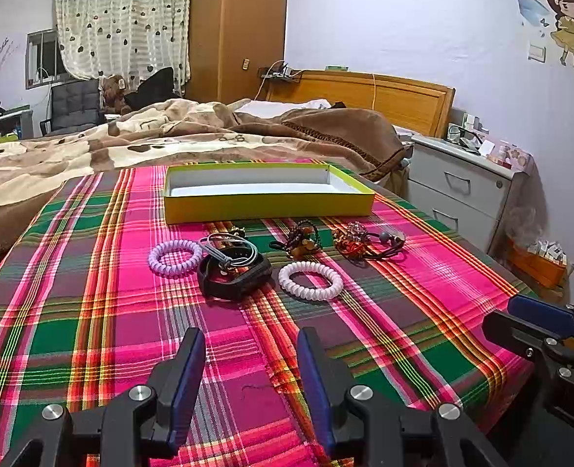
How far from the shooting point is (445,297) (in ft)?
0.857

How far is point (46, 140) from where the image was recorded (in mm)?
1184

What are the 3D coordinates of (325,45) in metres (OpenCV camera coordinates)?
(0.302, -1.302, 1.785)

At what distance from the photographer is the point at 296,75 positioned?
1957mm

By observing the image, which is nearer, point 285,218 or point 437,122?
point 285,218

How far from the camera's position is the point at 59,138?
45.27 inches

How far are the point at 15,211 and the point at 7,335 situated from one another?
1.612 feet

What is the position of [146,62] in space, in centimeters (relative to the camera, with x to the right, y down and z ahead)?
(-123.6, -162.0, 223.2)

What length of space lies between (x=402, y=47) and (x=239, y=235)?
1.632 m

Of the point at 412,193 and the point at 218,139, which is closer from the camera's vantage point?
the point at 412,193

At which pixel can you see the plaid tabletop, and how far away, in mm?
(62, 307), 184 mm

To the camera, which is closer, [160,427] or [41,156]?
[160,427]

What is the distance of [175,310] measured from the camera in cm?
20.8

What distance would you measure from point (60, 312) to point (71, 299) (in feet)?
0.057

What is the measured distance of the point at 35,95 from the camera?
67.36 inches

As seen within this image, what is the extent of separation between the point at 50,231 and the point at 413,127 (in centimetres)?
149.8

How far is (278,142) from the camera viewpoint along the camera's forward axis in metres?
1.167

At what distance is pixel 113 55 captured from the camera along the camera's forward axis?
1998mm
